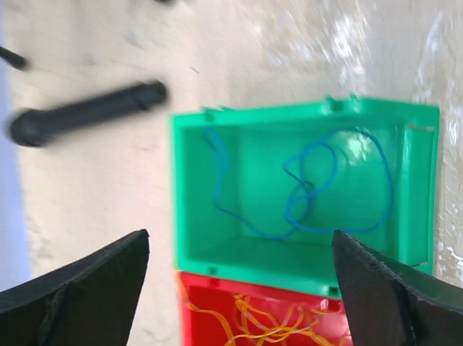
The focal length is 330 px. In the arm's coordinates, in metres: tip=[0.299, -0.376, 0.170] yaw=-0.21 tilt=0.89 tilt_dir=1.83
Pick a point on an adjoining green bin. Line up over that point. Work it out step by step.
Adjoining green bin: at (233, 187)
Where the gripper would land: (328, 203)
Error right in the picture ≈ -0.085 m
Error up in the picture ≈ 0.011 m
Picture right, in the arm's axes = (cos(yaw), sin(yaw)) = (cos(-0.21), sin(-0.21)) = (0.978, -0.208)
Picture up, in the arm's axes = (-sin(yaw), cos(yaw)) = (0.208, 0.978)
Move = error right × picture right + error up × picture up = -0.085 × (0.978, -0.208) + 0.011 × (0.208, 0.978) = (-0.081, 0.028) m
New position = tip + move = (0.299, -0.376) + (-0.081, 0.028) = (0.218, -0.348) m
Distance to move = √((-0.081)² + 0.028²) = 0.086 m
Lined up already (within 0.02 m)? 0.086 ≥ 0.02, so no
